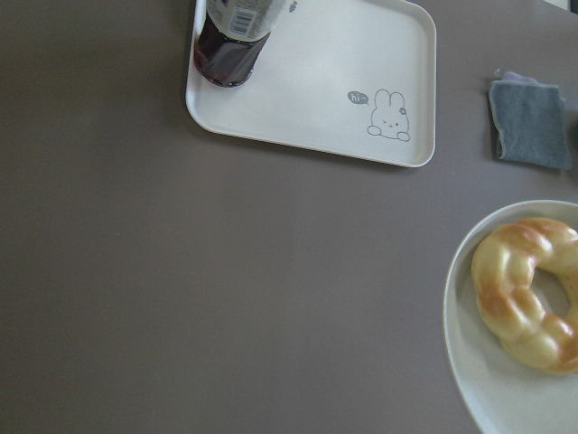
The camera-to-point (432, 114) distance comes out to 54 cm.
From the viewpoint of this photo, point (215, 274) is 44 cm away.
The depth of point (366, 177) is 51 cm.
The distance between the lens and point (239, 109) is 47 cm.
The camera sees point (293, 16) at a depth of 50 cm.
